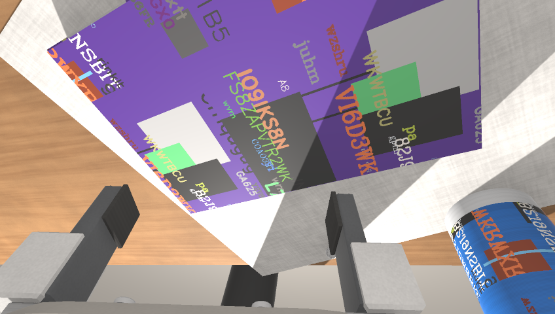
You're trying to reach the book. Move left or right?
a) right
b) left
a
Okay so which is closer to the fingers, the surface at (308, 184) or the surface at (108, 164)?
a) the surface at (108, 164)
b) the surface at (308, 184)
b
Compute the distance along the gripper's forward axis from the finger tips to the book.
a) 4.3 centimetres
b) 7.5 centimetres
b
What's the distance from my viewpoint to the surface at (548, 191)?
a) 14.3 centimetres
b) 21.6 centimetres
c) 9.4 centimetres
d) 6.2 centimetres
b
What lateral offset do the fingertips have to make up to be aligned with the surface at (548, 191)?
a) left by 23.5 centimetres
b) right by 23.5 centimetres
b
